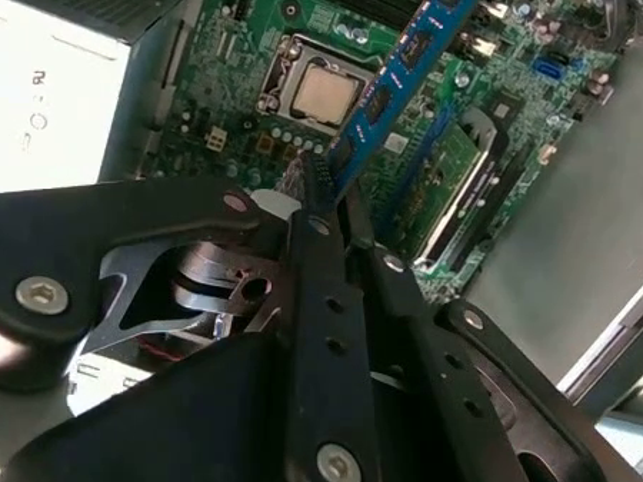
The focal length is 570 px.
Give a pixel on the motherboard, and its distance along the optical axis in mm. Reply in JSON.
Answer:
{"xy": [269, 106], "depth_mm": 351}

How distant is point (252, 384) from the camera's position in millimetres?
82

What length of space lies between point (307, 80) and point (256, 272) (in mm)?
244

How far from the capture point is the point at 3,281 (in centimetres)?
7.1

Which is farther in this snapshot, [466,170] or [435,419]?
[466,170]

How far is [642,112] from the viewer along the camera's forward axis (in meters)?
0.322

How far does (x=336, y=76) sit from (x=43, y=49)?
0.609 ft

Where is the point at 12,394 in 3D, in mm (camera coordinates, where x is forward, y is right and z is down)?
(71, -40, 20)

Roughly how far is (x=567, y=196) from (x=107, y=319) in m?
0.330

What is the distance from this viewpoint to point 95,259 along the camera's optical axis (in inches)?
3.26

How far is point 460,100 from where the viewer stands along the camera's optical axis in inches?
14.15

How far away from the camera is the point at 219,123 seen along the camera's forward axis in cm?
35.9

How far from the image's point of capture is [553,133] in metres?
0.374

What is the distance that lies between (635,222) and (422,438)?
0.267 m

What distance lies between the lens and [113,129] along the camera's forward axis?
21.8 centimetres

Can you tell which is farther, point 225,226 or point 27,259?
point 225,226

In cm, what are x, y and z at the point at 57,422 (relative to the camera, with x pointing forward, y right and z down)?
(7.1, -3.4, 2.3)

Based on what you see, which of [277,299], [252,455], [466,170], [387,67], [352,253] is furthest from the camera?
[466,170]
